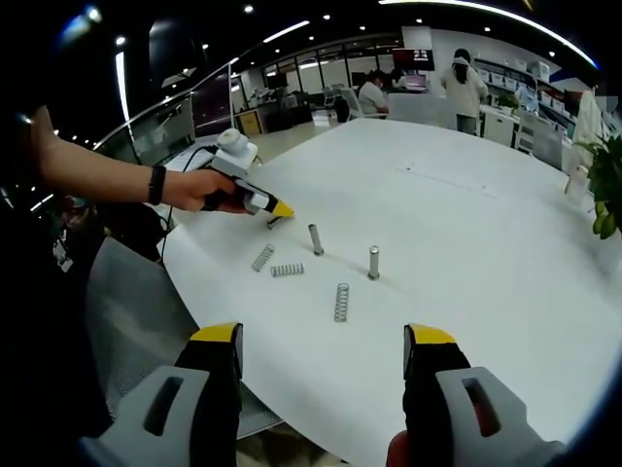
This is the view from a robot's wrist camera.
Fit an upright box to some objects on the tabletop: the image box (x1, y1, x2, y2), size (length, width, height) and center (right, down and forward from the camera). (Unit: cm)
1. metal bolt: [368, 245, 380, 280]; [1.1, 0.8, 5.7]; [8.4, 4.3, 26.4] cm

